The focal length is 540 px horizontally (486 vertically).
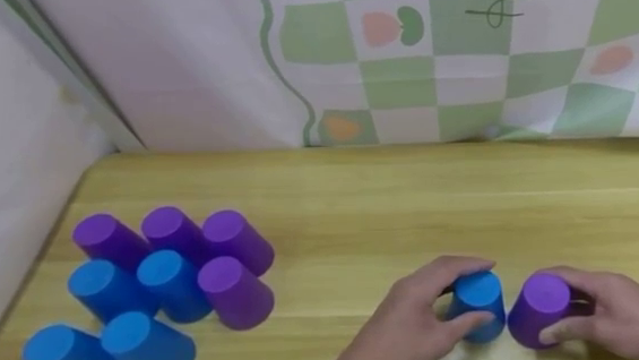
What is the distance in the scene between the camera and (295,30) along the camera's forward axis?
1.922 ft

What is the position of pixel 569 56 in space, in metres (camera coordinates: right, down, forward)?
(0.278, -0.156, 0.563)

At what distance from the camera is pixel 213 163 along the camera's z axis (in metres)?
0.811

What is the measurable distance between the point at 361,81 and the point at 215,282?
28.8cm

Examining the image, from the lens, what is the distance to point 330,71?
632 mm

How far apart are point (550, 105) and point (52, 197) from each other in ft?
2.082

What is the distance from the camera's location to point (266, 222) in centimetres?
70.7

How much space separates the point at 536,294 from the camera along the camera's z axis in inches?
18.76

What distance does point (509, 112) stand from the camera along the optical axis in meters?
0.678

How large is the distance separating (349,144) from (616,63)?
1.231 ft

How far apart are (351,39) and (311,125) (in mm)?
190

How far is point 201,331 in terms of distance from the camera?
2.079 ft

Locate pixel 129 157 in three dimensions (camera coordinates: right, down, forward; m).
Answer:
(-0.262, -0.038, 0.846)

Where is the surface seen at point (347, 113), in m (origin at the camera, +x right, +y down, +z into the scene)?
(0.036, -0.095, 0.698)

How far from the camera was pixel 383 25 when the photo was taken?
56.1 centimetres

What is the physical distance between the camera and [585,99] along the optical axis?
0.614 metres

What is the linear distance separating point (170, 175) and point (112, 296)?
0.255 m
